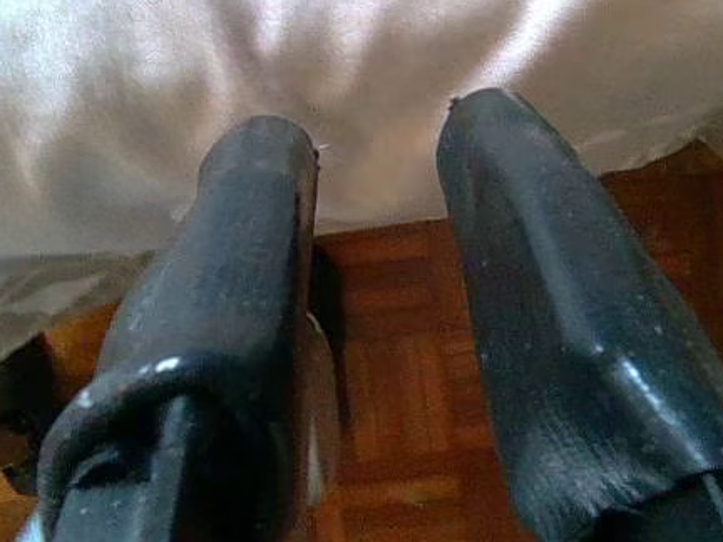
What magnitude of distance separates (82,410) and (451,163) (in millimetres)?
55

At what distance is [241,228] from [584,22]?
98mm

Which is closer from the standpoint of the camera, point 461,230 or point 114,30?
point 461,230

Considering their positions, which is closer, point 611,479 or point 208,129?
point 611,479

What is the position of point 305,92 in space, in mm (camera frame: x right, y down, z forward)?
(-12, -39, 142)

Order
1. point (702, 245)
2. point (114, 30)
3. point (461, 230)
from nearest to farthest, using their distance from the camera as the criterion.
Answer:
point (461, 230), point (114, 30), point (702, 245)

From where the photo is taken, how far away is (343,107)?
5.76 inches

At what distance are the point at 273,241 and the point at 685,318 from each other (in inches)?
1.53

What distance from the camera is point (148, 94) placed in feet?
0.45

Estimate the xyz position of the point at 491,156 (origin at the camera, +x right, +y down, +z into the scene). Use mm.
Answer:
(15, -13, 77)

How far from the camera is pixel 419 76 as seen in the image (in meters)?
0.14

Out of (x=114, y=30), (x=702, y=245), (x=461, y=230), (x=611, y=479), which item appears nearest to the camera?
(x=611, y=479)

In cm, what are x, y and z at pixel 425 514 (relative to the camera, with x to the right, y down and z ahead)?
(7.4, 28.1, 79.6)

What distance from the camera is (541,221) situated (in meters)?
0.07

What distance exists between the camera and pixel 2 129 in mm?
137

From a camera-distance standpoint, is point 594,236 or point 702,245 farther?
point 702,245

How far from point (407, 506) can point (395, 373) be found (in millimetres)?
159

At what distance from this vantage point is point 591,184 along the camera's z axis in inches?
2.76

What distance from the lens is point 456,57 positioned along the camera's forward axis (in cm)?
13.6

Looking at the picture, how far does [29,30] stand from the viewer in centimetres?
12.9

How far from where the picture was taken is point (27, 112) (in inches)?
5.31
